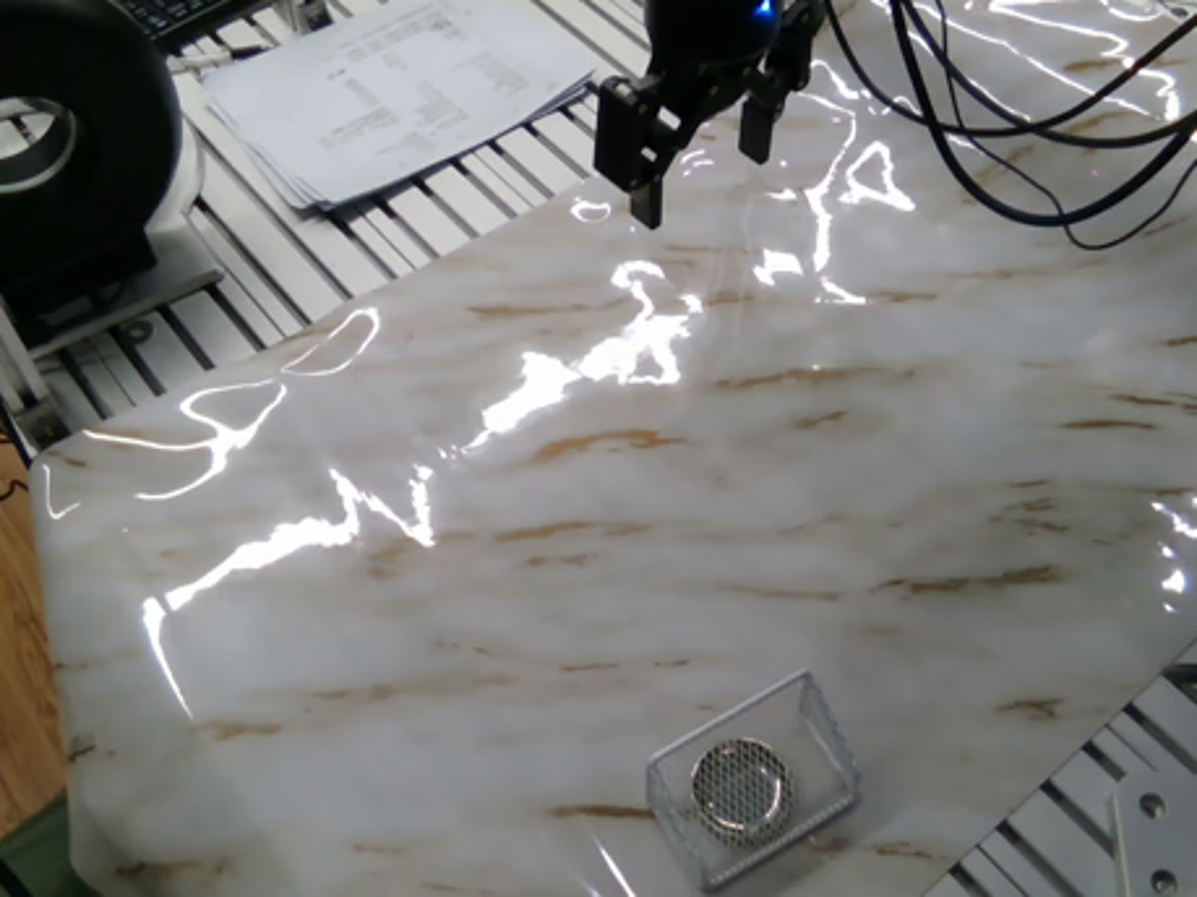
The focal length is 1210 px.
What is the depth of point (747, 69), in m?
0.67
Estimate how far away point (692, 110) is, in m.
0.67
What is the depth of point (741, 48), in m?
0.63
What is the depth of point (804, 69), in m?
0.72
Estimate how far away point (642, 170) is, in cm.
68.4
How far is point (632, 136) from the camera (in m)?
0.65
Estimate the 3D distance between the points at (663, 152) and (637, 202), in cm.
3.7
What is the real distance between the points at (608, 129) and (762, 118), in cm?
12.2
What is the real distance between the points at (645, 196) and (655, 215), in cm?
1.5
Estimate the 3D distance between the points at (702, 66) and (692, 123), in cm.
3.2
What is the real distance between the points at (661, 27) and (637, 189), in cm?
9.8
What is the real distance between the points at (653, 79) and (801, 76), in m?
0.12
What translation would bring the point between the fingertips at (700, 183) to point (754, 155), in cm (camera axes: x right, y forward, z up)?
3.5, 1.5, 2.1
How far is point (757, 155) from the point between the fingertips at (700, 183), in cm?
4.4
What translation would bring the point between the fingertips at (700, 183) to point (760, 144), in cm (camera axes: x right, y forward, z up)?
3.8, 0.5, 2.5
